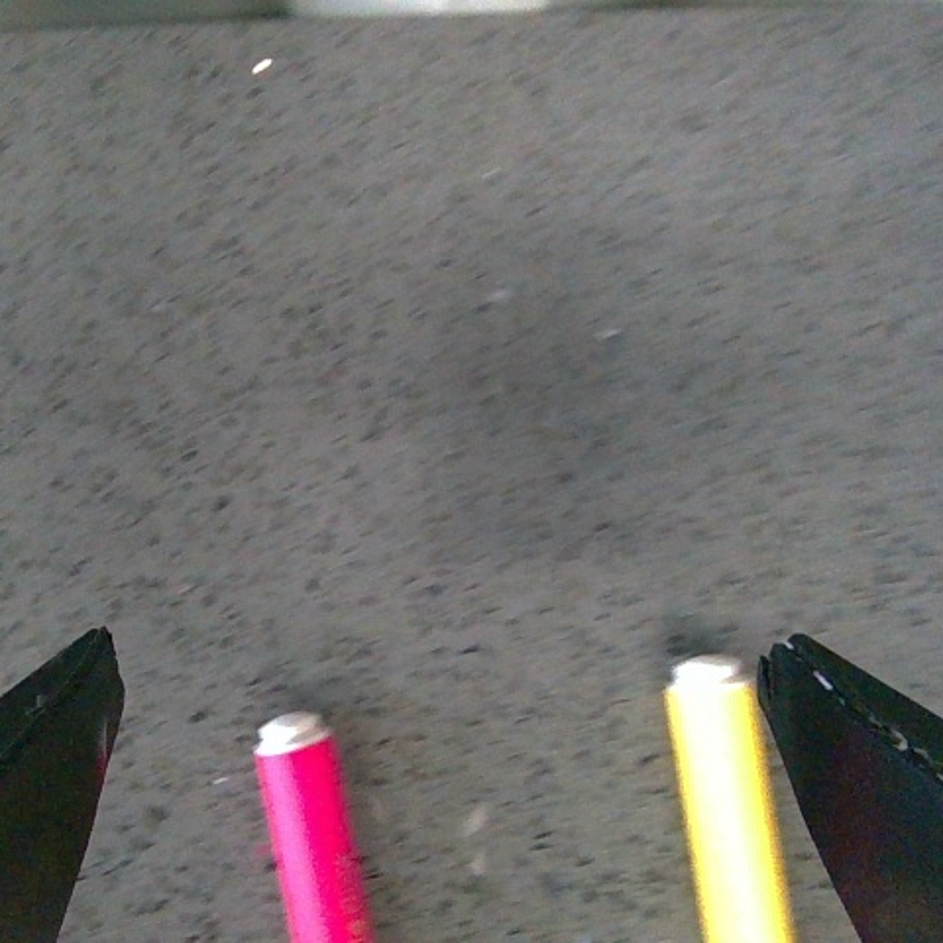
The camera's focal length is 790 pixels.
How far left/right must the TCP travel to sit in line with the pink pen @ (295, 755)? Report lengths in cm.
2.1 to the left

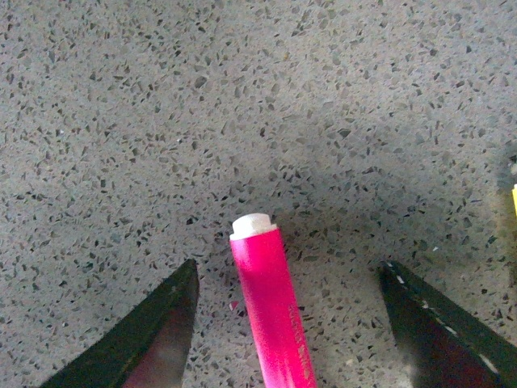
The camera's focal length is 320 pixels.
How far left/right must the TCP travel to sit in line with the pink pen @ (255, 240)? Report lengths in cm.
0.9 to the left

